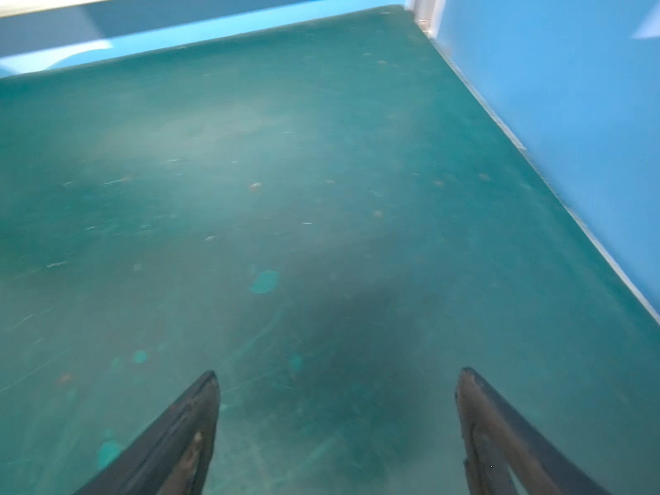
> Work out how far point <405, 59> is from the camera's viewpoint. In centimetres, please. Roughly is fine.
33 cm
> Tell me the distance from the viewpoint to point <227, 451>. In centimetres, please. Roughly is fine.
16 cm
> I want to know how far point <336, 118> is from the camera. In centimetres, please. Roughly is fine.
28 cm
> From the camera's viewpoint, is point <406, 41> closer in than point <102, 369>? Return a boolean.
false
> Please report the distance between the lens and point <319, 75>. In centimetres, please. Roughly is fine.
31 cm
